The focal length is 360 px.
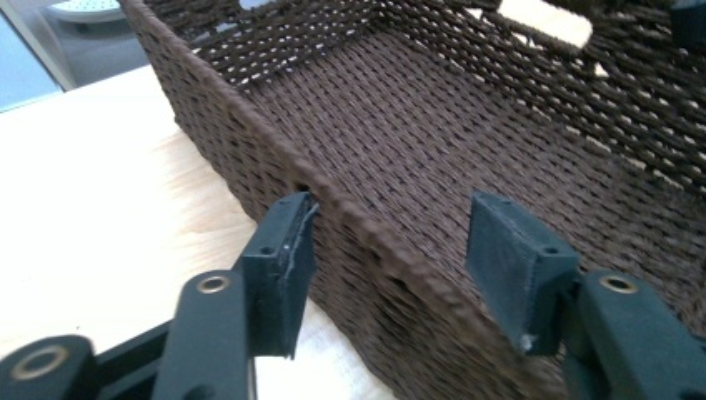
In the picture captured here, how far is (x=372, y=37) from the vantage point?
392mm

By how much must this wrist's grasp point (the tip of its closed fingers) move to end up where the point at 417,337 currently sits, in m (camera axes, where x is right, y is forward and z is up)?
(0.011, 0.004, -0.037)

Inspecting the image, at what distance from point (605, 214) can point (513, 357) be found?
22.6cm

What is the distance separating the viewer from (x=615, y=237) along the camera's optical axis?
0.790ft

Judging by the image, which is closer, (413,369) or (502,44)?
(413,369)

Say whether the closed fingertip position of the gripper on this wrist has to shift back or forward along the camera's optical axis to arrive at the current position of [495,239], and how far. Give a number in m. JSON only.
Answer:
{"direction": "back", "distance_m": 0.025}

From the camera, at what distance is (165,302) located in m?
0.225

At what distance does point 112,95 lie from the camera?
0.355m

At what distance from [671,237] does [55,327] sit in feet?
1.300

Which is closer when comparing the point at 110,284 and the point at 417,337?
the point at 417,337

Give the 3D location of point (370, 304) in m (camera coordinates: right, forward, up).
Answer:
(0.007, 0.150, -0.043)

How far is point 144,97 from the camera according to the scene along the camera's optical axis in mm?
352

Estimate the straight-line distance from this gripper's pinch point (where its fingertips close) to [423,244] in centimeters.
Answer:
13.2

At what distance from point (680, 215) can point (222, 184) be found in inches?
13.11

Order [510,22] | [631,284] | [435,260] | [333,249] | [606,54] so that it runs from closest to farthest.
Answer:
[631,284] < [333,249] < [435,260] < [606,54] < [510,22]

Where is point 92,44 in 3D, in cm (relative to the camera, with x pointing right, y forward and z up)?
(-109.9, 150.7, 65.7)

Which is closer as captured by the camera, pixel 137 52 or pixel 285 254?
pixel 285 254

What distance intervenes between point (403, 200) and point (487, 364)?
181 millimetres

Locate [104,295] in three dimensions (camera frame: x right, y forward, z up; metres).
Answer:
(-0.158, 0.227, -0.061)

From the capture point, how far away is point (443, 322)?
90 mm

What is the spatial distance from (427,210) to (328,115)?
0.127 meters

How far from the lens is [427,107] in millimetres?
324

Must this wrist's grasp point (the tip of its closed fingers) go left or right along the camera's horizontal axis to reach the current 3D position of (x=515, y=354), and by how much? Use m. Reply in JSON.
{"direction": "right", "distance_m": 0.026}

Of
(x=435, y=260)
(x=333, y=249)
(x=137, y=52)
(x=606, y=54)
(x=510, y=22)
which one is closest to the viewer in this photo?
(x=333, y=249)

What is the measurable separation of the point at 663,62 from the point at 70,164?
0.456 m

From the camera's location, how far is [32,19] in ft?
4.230

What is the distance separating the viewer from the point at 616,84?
27.1cm
